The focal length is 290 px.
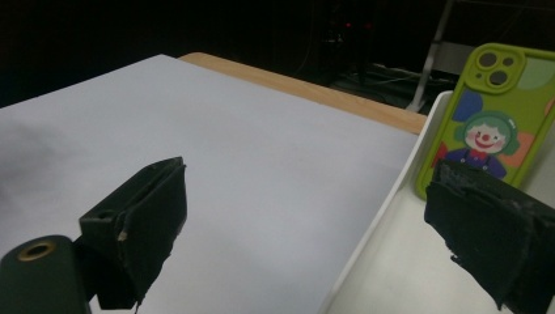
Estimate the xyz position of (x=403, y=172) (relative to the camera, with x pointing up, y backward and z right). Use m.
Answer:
(-0.010, -0.183, 0.082)

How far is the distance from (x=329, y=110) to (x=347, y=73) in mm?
1747

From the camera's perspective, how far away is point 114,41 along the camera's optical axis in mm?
1146

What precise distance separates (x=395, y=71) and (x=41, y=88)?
206.1 cm

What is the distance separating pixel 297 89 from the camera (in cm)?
53.6

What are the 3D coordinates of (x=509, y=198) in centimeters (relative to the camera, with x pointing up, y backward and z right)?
(-1.0, -6.8, 5.6)

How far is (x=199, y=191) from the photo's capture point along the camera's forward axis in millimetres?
302

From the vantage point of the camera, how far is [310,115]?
1.385 ft

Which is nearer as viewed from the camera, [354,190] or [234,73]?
[354,190]

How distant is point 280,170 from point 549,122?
0.796 ft

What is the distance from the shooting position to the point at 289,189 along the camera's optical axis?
0.305m

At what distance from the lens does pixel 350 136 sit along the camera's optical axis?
0.380 metres

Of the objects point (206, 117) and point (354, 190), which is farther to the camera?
point (206, 117)

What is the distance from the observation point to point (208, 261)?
24.0 centimetres

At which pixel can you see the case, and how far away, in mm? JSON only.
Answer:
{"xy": [496, 111], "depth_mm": 248}

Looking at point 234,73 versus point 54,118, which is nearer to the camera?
point 54,118

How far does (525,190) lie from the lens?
0.247 m

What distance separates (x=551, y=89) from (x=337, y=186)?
19.7 centimetres
